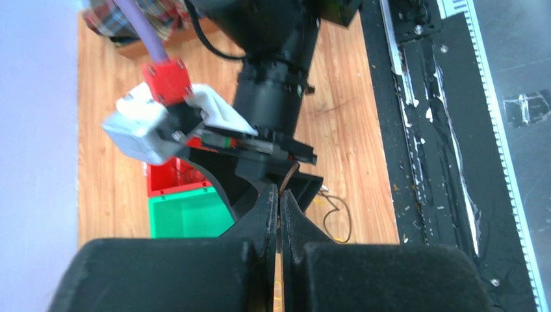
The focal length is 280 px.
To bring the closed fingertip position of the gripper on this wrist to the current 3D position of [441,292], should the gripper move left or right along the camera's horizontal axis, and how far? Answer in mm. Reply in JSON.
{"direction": "right", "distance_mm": 19}

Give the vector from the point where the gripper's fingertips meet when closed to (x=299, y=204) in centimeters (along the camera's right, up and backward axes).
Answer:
(1.8, -2.4, -11.0)

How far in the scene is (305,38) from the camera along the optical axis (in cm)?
21.6

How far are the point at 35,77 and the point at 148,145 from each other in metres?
0.71

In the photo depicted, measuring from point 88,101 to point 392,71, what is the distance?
0.71m

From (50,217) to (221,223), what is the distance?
0.40 meters

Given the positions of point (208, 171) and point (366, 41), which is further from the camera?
point (366, 41)

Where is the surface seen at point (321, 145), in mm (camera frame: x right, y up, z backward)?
(71, 24, -492)

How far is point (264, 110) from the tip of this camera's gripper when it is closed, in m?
0.08

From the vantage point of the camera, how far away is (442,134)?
430 mm

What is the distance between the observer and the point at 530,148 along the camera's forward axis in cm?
39.0

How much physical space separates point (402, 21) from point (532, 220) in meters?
0.35

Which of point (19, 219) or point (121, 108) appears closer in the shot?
point (121, 108)

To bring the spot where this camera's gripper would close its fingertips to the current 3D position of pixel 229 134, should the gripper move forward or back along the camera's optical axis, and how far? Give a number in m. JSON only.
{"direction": "forward", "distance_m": 0.039}

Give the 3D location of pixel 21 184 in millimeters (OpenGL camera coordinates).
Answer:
(-536, -53, -574)

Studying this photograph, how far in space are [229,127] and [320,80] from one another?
36.2 cm

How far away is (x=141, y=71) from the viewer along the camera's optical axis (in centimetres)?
65.0

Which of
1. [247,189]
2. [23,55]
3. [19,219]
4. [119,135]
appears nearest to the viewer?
[119,135]

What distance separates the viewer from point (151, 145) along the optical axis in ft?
0.47

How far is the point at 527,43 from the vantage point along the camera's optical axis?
405 mm

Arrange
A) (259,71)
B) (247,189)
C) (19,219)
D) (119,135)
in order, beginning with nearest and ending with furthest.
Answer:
(119,135)
(259,71)
(247,189)
(19,219)

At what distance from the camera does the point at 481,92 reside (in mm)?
417

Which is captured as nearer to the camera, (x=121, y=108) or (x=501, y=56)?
(x=121, y=108)

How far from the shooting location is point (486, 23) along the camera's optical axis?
0.42m

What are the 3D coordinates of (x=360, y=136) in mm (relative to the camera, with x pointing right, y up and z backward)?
(135, 38, -472)

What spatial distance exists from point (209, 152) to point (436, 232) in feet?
1.21

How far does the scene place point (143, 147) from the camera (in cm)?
14.7
